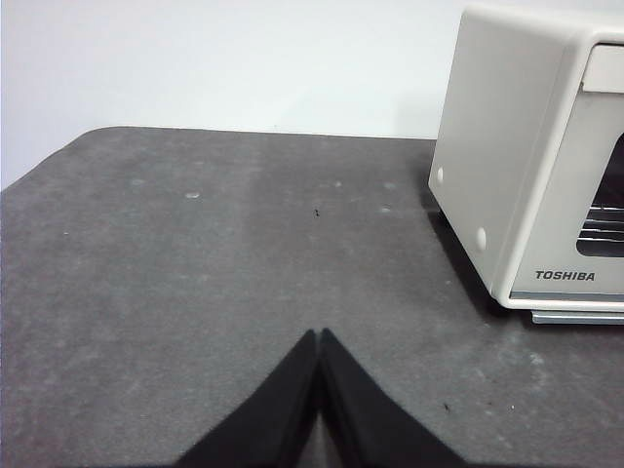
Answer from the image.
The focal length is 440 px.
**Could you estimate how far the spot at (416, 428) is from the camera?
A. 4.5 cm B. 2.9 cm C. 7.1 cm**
C.

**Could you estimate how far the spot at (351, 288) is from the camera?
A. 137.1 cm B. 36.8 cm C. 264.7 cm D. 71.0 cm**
B.

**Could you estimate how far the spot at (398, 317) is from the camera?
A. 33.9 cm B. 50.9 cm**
A.

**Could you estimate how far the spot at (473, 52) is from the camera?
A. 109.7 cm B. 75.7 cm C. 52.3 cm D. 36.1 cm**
D.

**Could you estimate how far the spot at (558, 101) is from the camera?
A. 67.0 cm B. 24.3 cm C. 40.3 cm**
B.

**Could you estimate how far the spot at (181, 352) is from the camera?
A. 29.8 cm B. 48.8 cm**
A.

